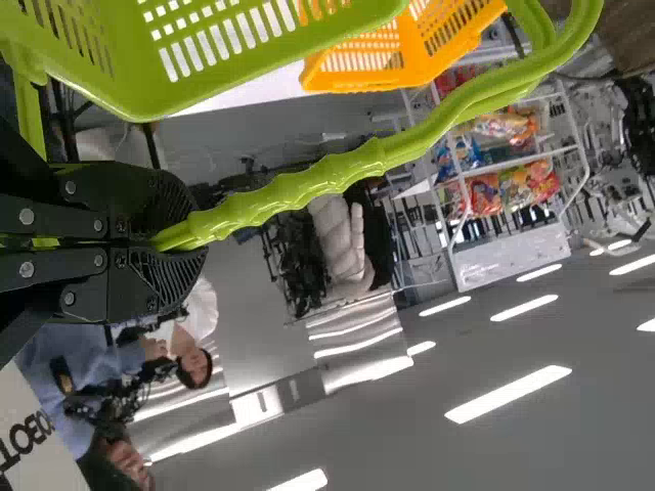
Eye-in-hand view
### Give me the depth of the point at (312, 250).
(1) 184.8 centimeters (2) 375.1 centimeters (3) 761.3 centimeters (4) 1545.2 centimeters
2

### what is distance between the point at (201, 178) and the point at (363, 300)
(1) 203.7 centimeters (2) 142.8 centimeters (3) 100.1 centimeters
1

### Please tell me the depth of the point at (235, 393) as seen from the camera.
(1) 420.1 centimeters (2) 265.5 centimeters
1

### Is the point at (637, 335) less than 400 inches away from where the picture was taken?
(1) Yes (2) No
1

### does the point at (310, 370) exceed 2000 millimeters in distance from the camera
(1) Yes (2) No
1

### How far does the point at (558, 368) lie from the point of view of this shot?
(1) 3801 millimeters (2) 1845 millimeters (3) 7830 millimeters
1

